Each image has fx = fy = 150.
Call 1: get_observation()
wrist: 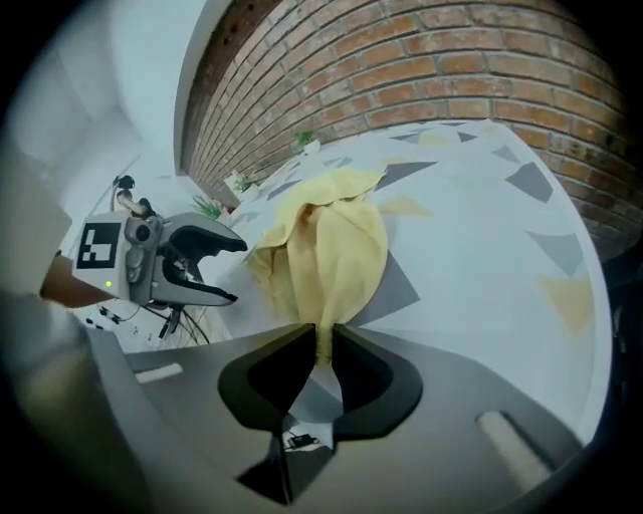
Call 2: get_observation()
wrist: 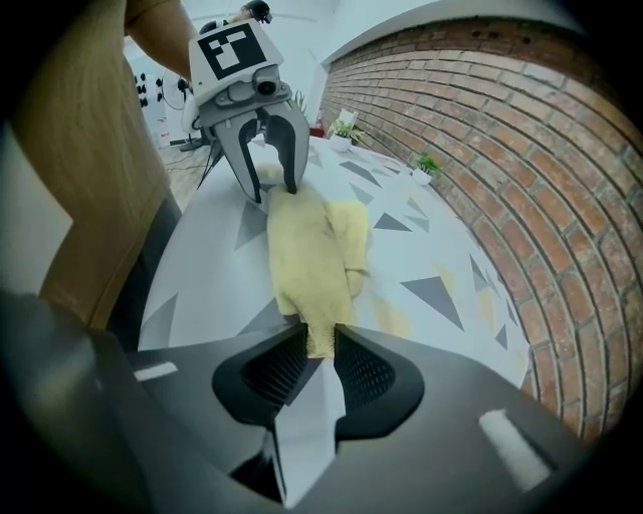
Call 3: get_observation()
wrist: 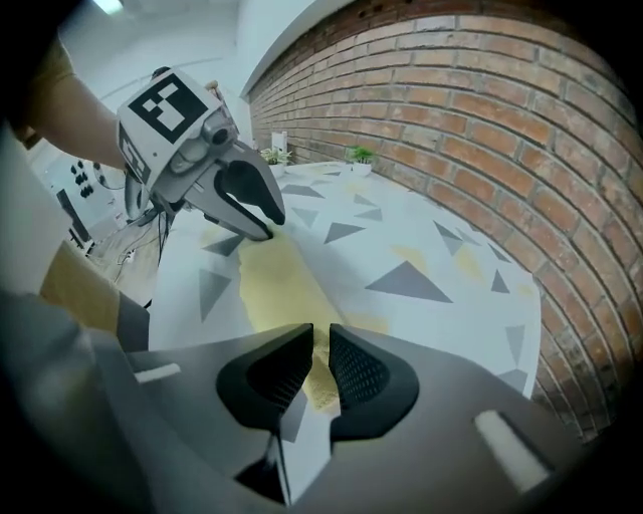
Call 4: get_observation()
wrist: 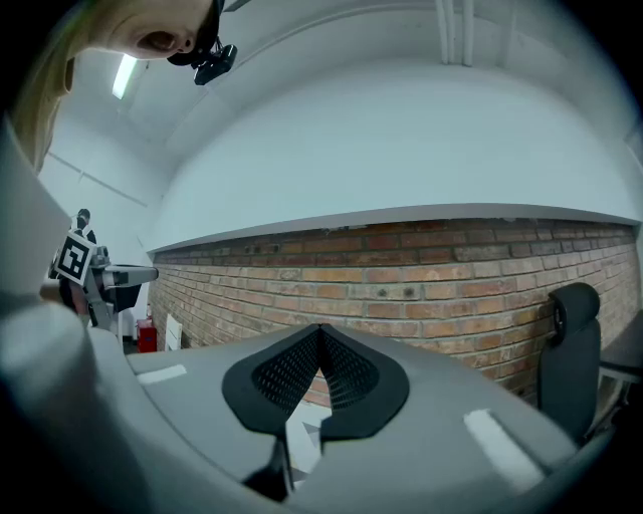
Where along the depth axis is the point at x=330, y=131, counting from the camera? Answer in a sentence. The scene depth at the point at x=330, y=131 is 55.9 cm.
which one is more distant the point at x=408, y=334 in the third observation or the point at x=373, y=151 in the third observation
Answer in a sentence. Of the point at x=408, y=334 in the third observation and the point at x=373, y=151 in the third observation, the more distant from the viewpoint is the point at x=373, y=151 in the third observation.
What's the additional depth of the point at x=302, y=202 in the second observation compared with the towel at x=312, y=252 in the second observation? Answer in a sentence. The depth gap between the towel at x=312, y=252 in the second observation and the farther point at x=302, y=202 in the second observation is 3.1 cm.
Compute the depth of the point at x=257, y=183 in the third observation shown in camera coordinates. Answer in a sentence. The distance from the camera to the point at x=257, y=183 in the third observation shown is 16.6 cm.
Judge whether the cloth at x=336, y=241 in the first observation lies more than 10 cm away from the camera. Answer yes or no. yes
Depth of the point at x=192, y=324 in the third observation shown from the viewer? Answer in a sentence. The point at x=192, y=324 in the third observation shown has a depth from the camera of 11.6 cm.
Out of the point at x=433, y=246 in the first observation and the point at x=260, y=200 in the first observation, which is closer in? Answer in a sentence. Between the point at x=433, y=246 in the first observation and the point at x=260, y=200 in the first observation, the one more in the foreground is the point at x=433, y=246 in the first observation.
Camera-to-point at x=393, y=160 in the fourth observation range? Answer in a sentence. Looking through the camera, the point at x=393, y=160 in the fourth observation is about 41.5 cm away.
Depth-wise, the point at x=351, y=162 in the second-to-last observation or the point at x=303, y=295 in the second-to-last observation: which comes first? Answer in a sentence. Comparing the point at x=351, y=162 in the second-to-last observation with the point at x=303, y=295 in the second-to-last observation, the nearer to the camera is the point at x=303, y=295 in the second-to-last observation.
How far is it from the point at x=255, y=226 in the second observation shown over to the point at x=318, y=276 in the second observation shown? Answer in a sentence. Between the point at x=255, y=226 in the second observation shown and the point at x=318, y=276 in the second observation shown, the distance is 9.2 cm.
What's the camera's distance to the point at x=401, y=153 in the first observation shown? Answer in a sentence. The camera sees the point at x=401, y=153 in the first observation shown at a depth of 23.2 cm.
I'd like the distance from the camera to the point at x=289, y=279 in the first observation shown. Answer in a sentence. Looking through the camera, the point at x=289, y=279 in the first observation shown is about 15.6 cm away.
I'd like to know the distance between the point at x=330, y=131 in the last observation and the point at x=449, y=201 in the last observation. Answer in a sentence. The segment joining the point at x=330, y=131 in the last observation and the point at x=449, y=201 in the last observation has a length of 55.4 cm.
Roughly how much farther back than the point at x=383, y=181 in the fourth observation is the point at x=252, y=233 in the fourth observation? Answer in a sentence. Behind the point at x=383, y=181 in the fourth observation, at a greater camera distance, sits the point at x=252, y=233 in the fourth observation, by 23.2 cm.
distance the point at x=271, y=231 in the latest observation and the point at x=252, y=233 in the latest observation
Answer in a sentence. In the real scene, the point at x=271, y=231 in the latest observation and the point at x=252, y=233 in the latest observation are separated by 10.6 cm, point to point.
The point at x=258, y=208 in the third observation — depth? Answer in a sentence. Along the camera's viewing axis, the point at x=258, y=208 in the third observation is 28.4 cm out.
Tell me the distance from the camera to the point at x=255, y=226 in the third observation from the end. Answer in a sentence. The camera is separated from the point at x=255, y=226 in the third observation from the end by 15.5 cm.
